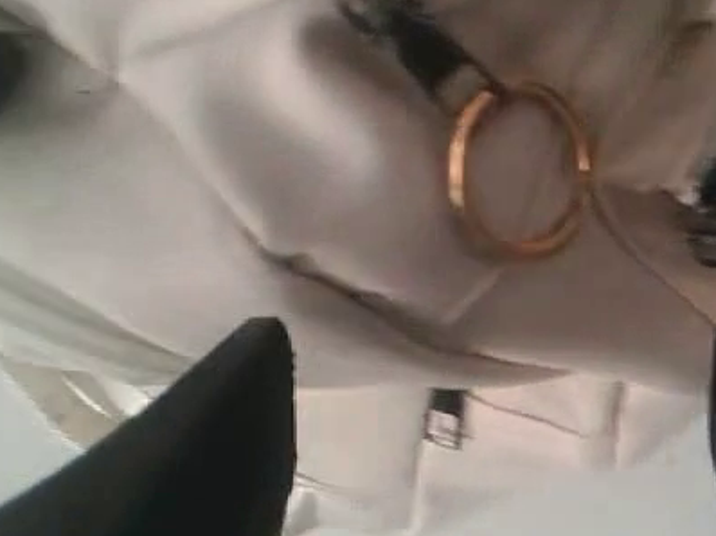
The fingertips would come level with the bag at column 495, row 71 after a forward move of 0.035 meters.
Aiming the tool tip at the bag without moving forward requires 0.001 meters left and 0.033 meters up.
